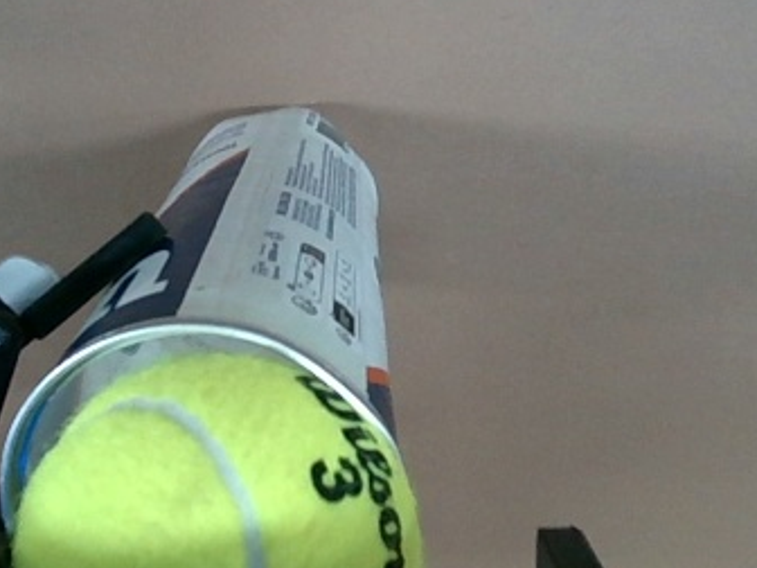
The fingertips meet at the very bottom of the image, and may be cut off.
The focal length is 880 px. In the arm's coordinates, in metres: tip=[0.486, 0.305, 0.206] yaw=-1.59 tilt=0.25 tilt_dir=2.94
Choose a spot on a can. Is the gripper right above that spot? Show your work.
Can: at (266, 262)
Spot straight below the gripper: (281, 544)
Gap right in the image ~ -0.006 m
Gap up in the image ~ 0.042 m
Image right, in the arm's axes = (cos(yaw), sin(yaw)) = (cos(-1.59), sin(-1.59)) = (-0.019, -1.000)
Image up, in the arm's axes = (-sin(yaw), cos(yaw)) = (1.000, -0.019)
Move = gap right * image right + gap up * image up = -0.006 * (-0.019, -1.000) + 0.042 * (1.000, -0.019) = (0.042, 0.005) m
Goal = tip + move = (0.486, 0.305) + (0.042, 0.005) = (0.528, 0.310) m
Length of the move = sqrt(0.042**2 + 0.005**2) = 0.042 m
Lined up (within 0.02 m)? 0.042 >= 0.02, so no
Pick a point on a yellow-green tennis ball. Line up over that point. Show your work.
Yellow-green tennis ball: at (221, 548)
Spot straight below the gripper: (281, 544)
Gap right in the image ~ -0.005 m
Gap up in the image ~ 0.024 m
Image right, in the arm's axes = (cos(yaw), sin(yaw)) = (cos(-1.59), sin(-1.59)) = (-0.019, -1.000)
Image up, in the arm's axes = (-sin(yaw), cos(yaw)) = (1.000, -0.019)
Move = gap right * image right + gap up * image up = -0.005 * (-0.019, -1.000) + 0.024 * (1.000, -0.019) = (0.024, 0.005) m
Goal = tip + move = (0.486, 0.305) + (0.024, 0.005) = (0.510, 0.310) m
Length of the move = sqrt(0.024**2 + 0.005**2) = 0.025 m
Lined up already (within 0.02 m)? 0.025 >= 0.02, so no
